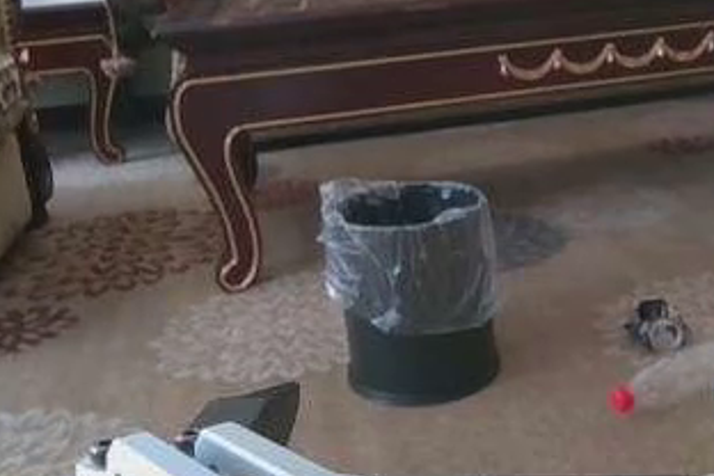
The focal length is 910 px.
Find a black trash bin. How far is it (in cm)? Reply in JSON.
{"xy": [410, 248], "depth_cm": 116.8}
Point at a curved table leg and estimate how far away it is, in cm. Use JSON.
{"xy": [218, 147], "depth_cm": 162.7}
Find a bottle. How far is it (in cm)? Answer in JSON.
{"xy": [680, 376], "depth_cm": 121.1}
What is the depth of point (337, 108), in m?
1.614
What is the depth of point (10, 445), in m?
1.215
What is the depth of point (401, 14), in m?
1.616
